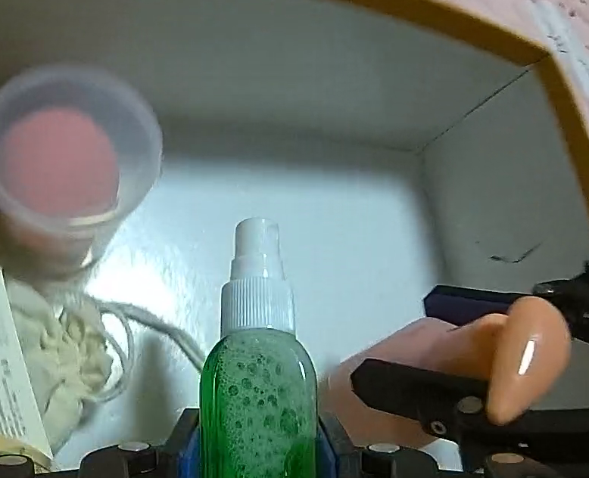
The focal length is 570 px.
the point at <133, 302> z-depth - 209 millimetres
the point at <554, 105> z-depth - 247 millimetres
the point at <272, 30> z-depth - 196 millimetres
